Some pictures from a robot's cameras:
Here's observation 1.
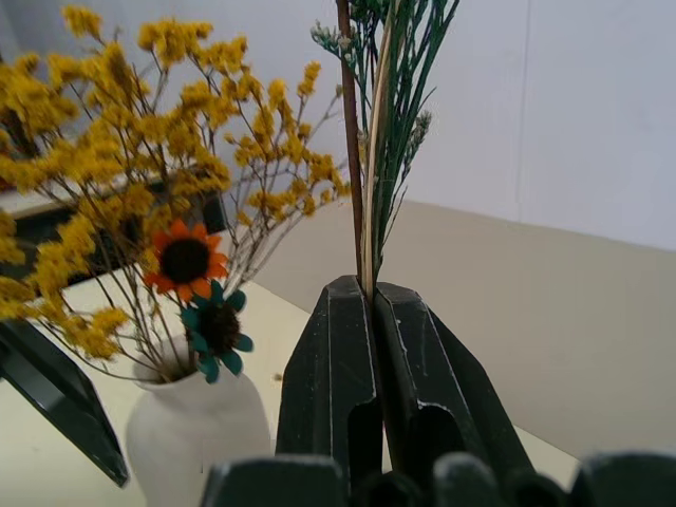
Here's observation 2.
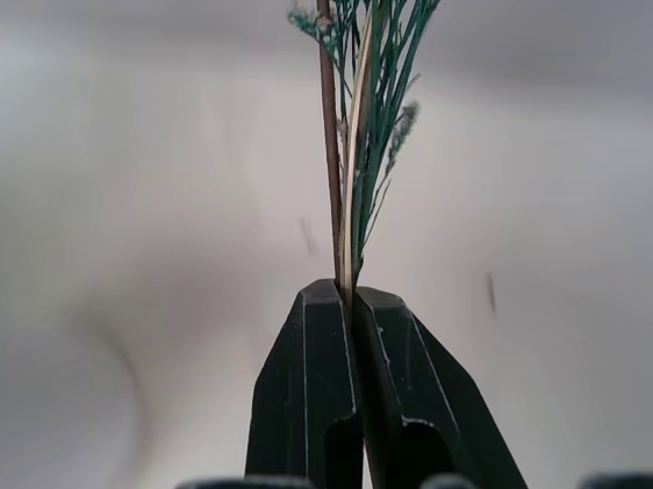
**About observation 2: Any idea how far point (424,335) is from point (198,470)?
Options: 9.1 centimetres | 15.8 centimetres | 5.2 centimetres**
15.8 centimetres

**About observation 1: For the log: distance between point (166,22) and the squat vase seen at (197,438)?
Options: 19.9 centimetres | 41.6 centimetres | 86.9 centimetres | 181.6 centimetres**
19.9 centimetres

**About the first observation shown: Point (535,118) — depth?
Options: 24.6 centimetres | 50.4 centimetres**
50.4 centimetres

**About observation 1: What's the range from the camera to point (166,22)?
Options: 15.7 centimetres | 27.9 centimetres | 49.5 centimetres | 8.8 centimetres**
15.7 centimetres

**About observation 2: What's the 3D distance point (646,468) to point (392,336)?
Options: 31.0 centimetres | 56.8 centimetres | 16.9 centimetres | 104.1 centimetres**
16.9 centimetres

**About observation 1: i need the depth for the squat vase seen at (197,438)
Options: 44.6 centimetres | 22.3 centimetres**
22.3 centimetres

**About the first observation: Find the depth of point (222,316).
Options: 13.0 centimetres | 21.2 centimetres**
21.2 centimetres

